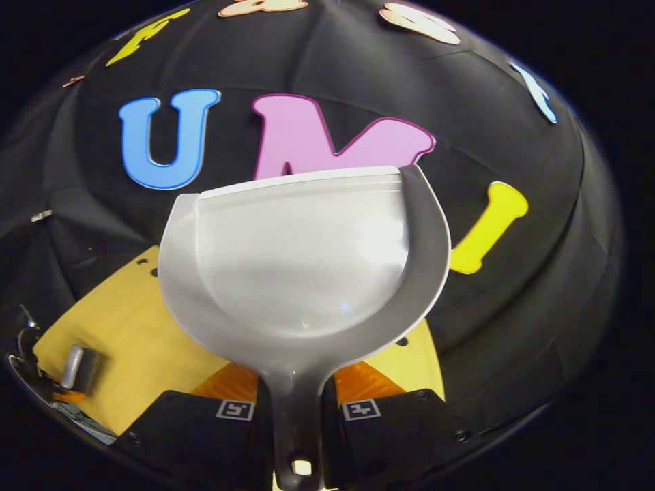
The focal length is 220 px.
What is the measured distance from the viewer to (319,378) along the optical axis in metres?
0.090

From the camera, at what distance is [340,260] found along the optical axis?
15.3cm

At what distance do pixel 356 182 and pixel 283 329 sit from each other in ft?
0.440

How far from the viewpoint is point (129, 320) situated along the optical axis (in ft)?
1.138

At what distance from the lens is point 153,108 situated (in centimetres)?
23.7

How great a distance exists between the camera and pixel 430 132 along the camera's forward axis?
11.28 inches

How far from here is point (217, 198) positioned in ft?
0.536

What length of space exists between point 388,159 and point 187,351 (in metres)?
0.586

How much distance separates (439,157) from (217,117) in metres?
0.386

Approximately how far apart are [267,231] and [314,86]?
284 millimetres

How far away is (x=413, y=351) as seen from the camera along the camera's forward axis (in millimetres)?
493

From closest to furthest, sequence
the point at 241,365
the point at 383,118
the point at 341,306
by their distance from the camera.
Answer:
the point at 241,365, the point at 341,306, the point at 383,118

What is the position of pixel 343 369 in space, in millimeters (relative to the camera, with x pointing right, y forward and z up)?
(11, 99, -74)

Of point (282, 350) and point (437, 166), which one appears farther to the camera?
point (437, 166)

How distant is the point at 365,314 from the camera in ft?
0.449

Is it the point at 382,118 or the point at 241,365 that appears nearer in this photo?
the point at 241,365

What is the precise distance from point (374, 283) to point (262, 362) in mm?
92

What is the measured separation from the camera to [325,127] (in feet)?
0.961

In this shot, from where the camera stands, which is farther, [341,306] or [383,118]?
[383,118]

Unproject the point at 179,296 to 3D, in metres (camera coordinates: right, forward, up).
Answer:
(-0.094, 0.113, -0.037)

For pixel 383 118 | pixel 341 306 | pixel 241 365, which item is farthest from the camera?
pixel 383 118

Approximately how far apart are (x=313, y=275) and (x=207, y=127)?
1.188ft

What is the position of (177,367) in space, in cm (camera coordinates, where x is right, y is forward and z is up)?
(-30.2, 30.7, -29.4)
